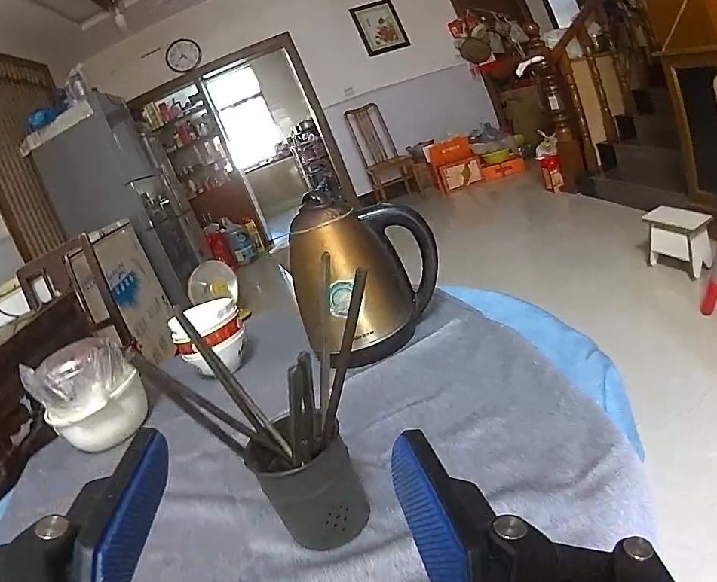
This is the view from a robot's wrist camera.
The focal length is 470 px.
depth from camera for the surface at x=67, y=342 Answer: I'd estimate 94.3 cm.
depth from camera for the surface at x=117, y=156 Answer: I'd estimate 268.3 cm.
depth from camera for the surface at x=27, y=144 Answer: I'd estimate 250.4 cm.
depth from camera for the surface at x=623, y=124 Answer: I'd estimate 277.5 cm.
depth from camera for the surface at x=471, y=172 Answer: I'd estimate 424.2 cm.
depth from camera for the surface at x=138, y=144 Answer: I'd estimate 318.5 cm.
